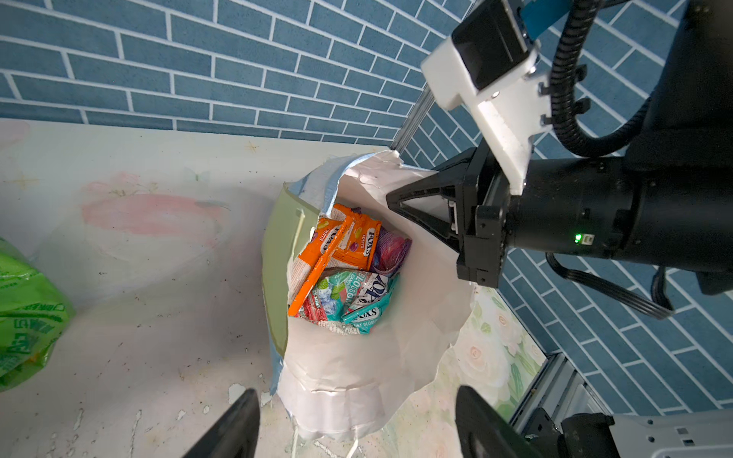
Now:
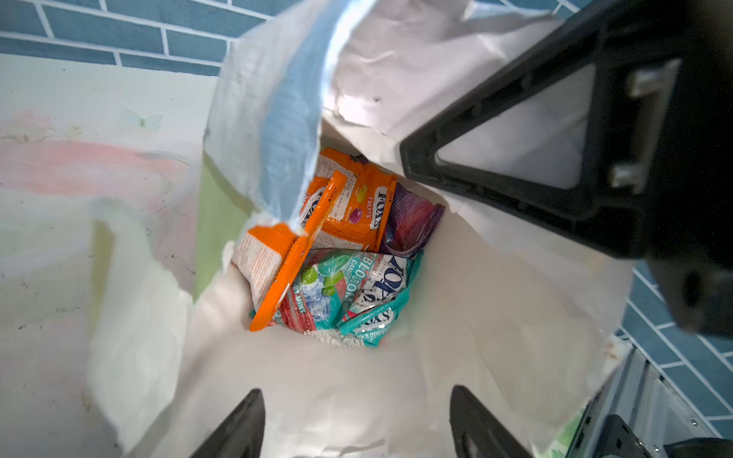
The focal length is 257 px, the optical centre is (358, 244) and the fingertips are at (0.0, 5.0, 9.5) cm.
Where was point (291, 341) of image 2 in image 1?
[309, 329]
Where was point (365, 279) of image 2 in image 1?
[360, 288]
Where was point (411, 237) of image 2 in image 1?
[391, 261]
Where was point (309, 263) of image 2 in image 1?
[323, 275]
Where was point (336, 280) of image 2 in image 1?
[340, 289]
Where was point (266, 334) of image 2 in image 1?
[293, 325]
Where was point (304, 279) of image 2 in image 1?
[320, 286]
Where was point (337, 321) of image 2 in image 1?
[341, 315]
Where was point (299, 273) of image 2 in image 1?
[318, 281]
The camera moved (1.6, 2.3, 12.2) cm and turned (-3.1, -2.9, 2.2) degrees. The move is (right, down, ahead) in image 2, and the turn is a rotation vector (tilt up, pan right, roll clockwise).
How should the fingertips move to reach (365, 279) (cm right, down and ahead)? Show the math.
Match in image 1: (360, 288)
Lens distortion: small
Corrected for the turn = (360, 288) rotated by (3.1, 2.9, -2.2) degrees = (374, 274)
Parallax in x = 374 - 365 = 9 px, too small to triangulate
Depth ~ 22.1 cm
Right of the camera ~ 0.6 cm
Down from the camera ~ 2.8 cm
Offset = (right, down, depth) - fingertips = (0.6, 2.8, 22.1) - (0.0, 5.0, 9.5) = (0.6, -2.2, 12.6) cm
Is that point where the fingertips would close? no
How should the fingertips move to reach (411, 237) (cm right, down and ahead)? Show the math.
Match in image 1: (391, 261)
Lens distortion: small, but non-square pixels can throw off triangulation
Depth ~ 22.6 cm
Right of the camera = (x - centre x) * depth / focal length = (411 - 358) * 22.6 / 257 = 4.7 cm
Down from the camera = (y - centre y) * depth / focal length = (237 - 244) * 22.6 / 257 = -0.6 cm
Offset = (right, down, depth) - fingertips = (4.7, -0.6, 22.6) - (0.0, 5.0, 9.5) = (4.7, -5.6, 13.1) cm
Is that point where the fingertips would close? no
